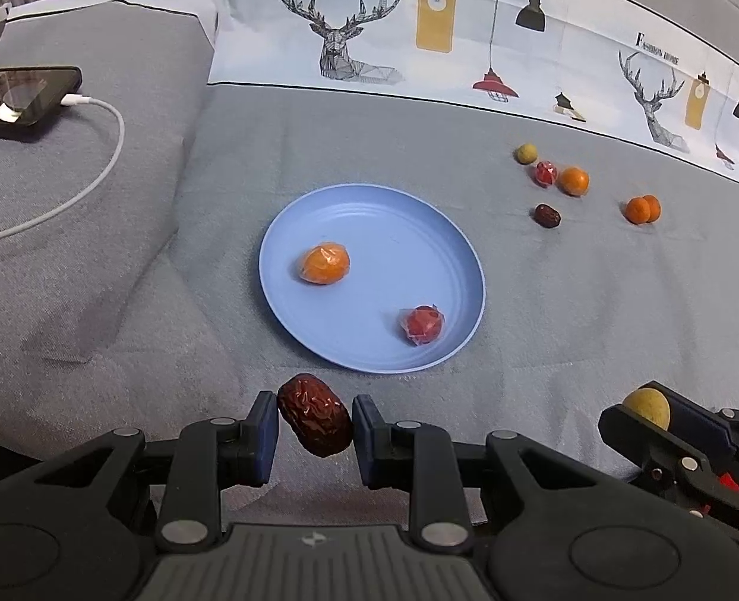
From the lens, pixel <245, 457> is about 9 cm away.
From the lens, pixel <148, 383> is about 25 cm away.
From the lens, pixel <549, 420> is about 35 cm away.
From the lens, pixel <342, 246> is about 37 cm away.
From the lens, pixel <461, 91> is about 60 cm away.
